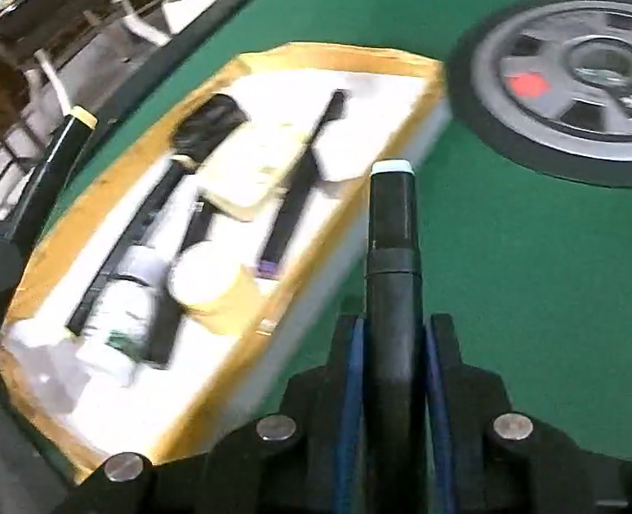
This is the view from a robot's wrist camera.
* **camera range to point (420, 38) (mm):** 378
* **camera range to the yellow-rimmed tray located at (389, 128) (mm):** 270
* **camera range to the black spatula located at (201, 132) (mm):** 341
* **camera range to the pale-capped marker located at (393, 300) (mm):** 121
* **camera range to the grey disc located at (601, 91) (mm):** 279
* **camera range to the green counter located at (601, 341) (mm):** 200
